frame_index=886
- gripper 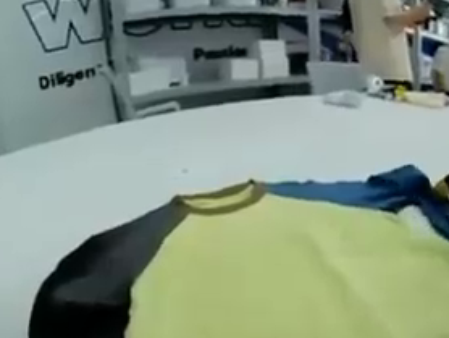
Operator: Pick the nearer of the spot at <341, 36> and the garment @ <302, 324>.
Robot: garment @ <302, 324>
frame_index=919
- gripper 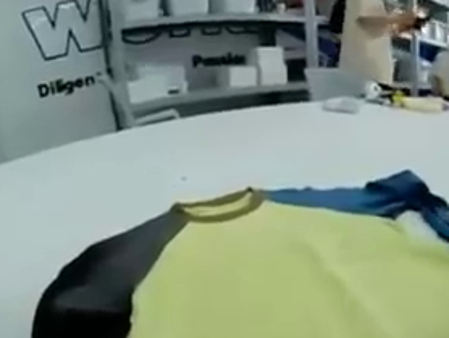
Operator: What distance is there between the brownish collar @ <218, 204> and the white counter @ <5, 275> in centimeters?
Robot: 31
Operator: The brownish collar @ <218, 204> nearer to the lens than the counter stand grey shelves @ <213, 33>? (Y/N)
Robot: Y.
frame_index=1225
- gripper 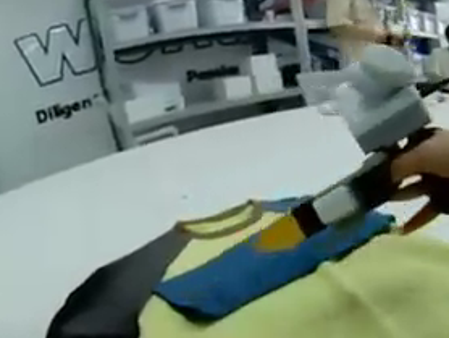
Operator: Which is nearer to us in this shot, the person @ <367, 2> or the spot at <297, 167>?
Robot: spot at <297, 167>
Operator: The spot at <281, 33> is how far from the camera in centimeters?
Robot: 318
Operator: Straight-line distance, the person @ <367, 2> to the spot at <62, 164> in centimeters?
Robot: 238
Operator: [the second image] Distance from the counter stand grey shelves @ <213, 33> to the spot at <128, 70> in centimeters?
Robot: 93
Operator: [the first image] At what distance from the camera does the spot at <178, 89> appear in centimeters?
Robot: 223
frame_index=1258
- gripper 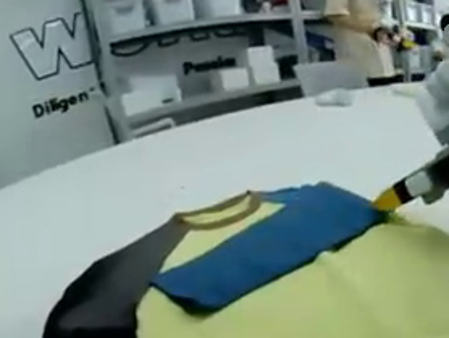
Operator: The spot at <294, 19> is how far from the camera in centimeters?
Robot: 251
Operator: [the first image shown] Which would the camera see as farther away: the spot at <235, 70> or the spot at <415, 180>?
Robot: spot at <235, 70>
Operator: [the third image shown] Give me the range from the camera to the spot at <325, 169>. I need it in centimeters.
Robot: 65
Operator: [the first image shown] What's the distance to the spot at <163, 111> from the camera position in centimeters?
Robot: 212
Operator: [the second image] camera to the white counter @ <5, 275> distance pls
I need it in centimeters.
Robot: 36
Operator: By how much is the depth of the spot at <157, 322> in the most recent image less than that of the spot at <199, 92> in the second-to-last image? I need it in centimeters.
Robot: 266
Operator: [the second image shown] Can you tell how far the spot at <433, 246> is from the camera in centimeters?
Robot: 35
